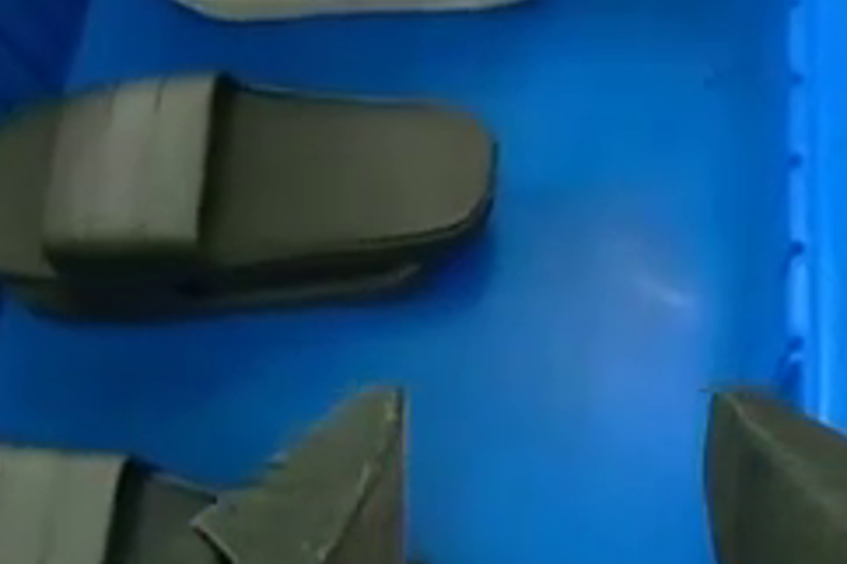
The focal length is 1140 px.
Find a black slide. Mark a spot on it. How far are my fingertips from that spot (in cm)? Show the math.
Where the fingertips would meet: at (581, 447), depth ≈ 11.0 cm
Black slide: at (169, 197), depth ≈ 49.2 cm
Forward = object depth − fingertip depth = 49.2 − 11.0 = 38.2 cm
Right of the fingertips ≈ -14.3 cm
Down from the fingertips ≈ -4.1 cm
Straight-line distance = √(forward² + right² + down²) = √(38.2² + (-14.3)² + (-4.1)²) = 41.0 cm
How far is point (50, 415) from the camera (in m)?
0.580
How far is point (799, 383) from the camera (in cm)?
35.1
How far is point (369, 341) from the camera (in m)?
0.572
